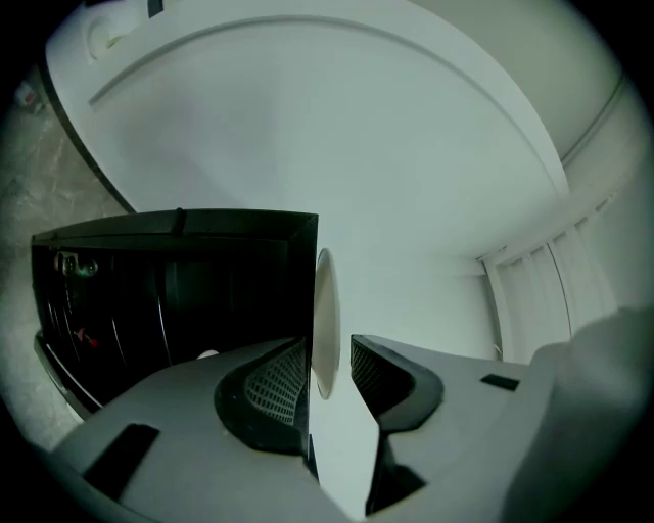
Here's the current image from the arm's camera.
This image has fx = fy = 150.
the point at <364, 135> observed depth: 36.1 cm
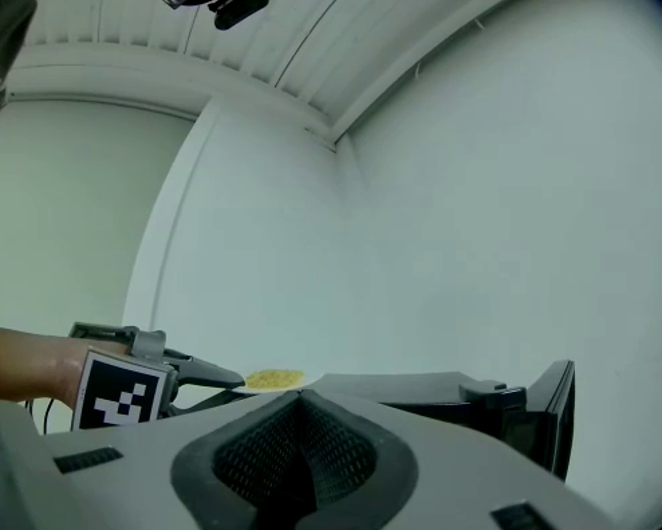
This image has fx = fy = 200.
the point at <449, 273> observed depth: 80.6 cm
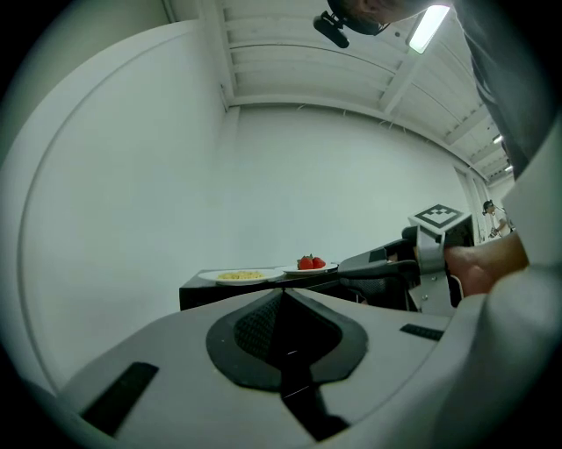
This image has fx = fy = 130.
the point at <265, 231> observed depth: 95.8 cm
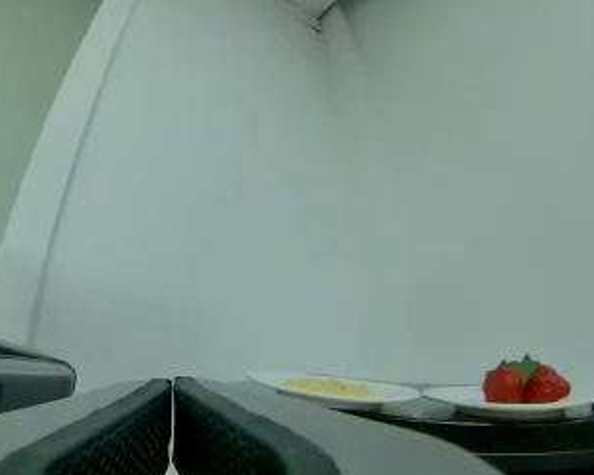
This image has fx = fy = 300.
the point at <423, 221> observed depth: 97.9 cm
